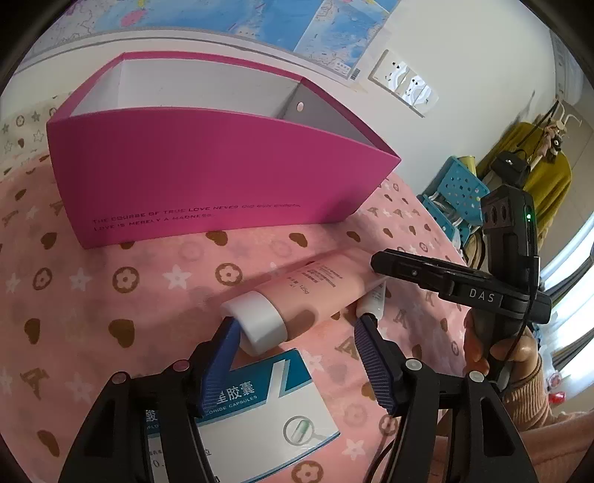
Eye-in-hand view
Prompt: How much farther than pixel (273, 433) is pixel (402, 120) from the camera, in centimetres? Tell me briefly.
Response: It's 37.6 cm deeper.

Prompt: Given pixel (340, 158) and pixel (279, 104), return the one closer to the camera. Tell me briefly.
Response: It looks like pixel (340, 158) is nearer.

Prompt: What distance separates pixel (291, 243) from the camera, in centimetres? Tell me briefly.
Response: That's 21.6 cm.

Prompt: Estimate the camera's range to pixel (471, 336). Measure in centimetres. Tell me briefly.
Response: Somewhere near 16.4 cm.

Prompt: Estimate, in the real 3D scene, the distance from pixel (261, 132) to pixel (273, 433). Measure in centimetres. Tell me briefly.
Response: It's about 17.1 cm.

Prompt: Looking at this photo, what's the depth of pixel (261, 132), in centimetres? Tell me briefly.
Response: That's 12.0 cm.

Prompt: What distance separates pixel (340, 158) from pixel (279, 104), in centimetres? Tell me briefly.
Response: About 24.8 cm apart.

